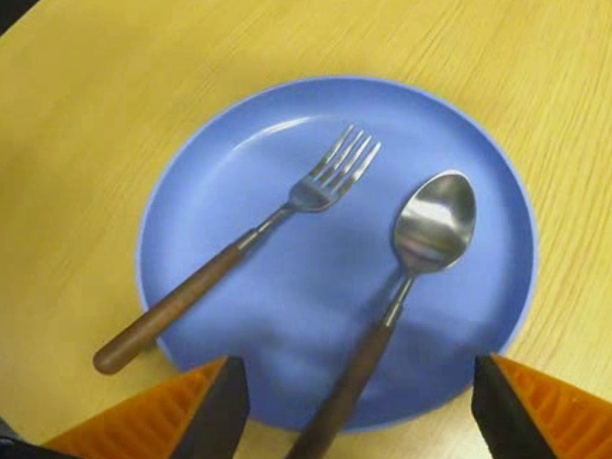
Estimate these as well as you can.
The depth of the blue plate at pixel (239, 159) is 265 mm.
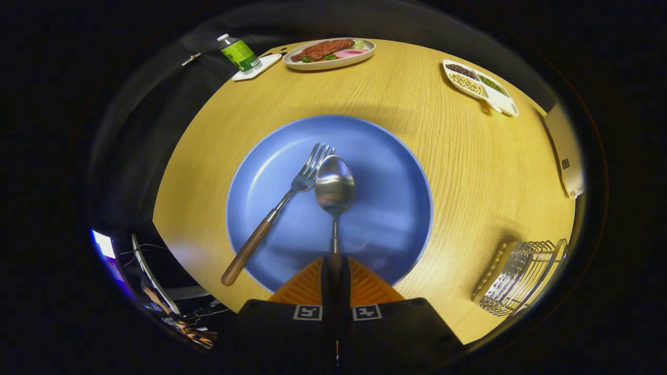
The depth of the table at pixel (469, 172) is 147 mm.
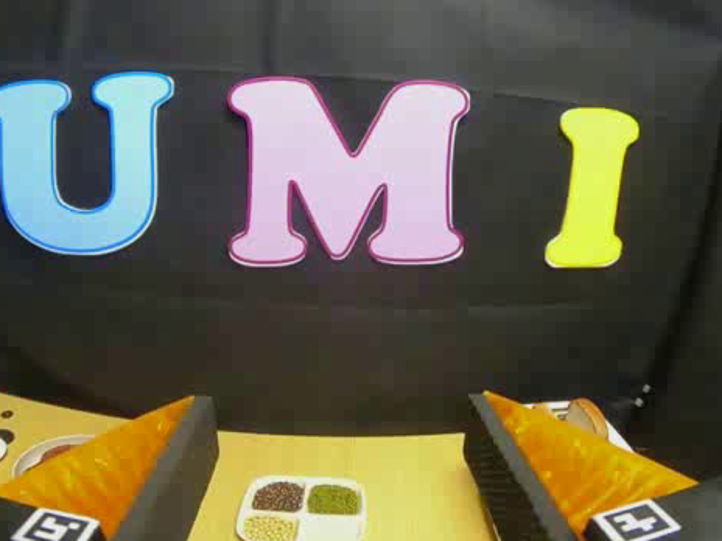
The depth of pixel (136, 212) is 723 mm.
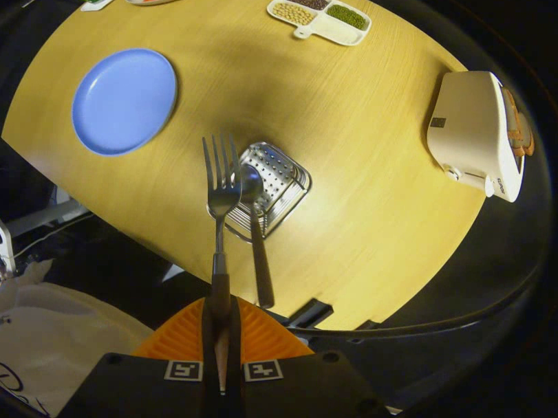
The depth of the wooden table at pixel (362, 163) is 304 mm.
